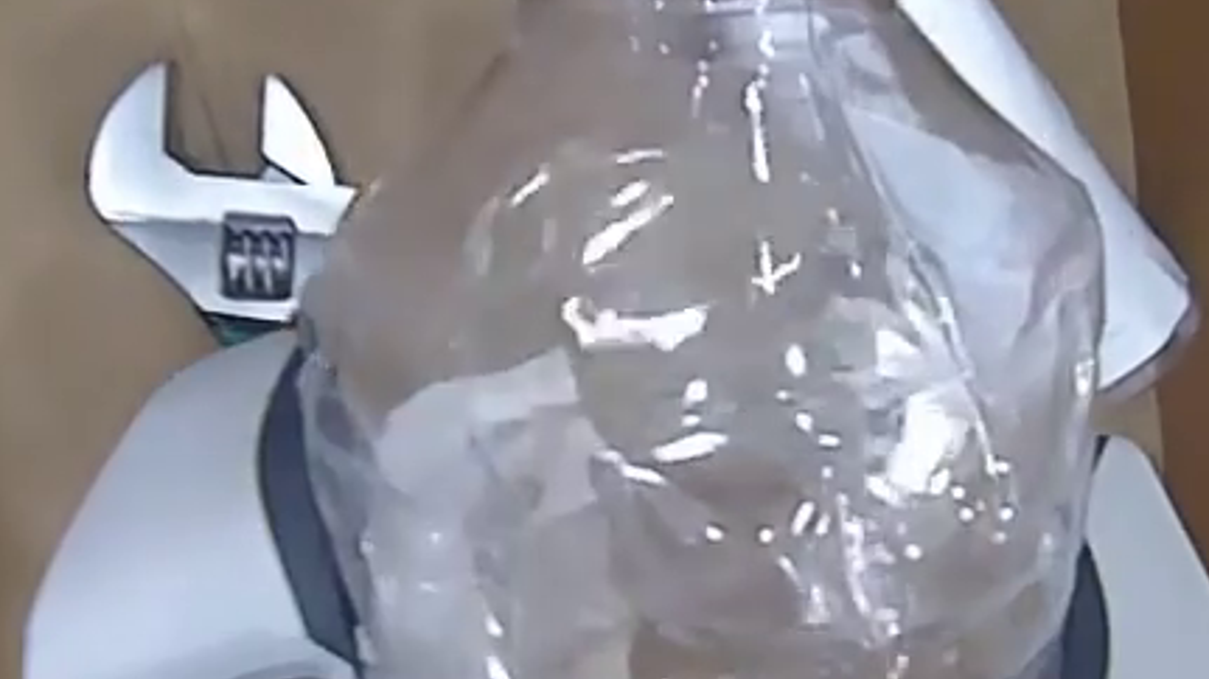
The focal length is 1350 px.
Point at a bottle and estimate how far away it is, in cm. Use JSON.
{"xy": [705, 377], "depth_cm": 9.0}
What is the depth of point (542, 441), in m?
0.091
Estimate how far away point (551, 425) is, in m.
0.091
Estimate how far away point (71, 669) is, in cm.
10.9
